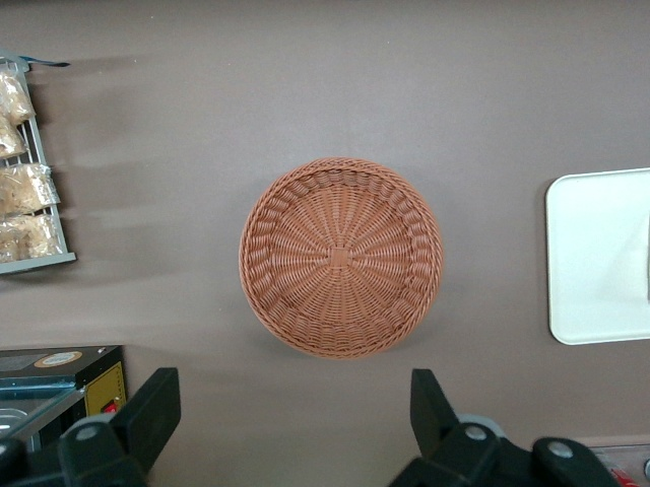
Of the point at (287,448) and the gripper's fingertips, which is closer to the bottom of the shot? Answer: The point at (287,448).
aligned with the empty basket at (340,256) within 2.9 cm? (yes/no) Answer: No.
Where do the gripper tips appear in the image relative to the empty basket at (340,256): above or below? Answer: Below.
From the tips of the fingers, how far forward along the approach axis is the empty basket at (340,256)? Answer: Around 44.5 cm.
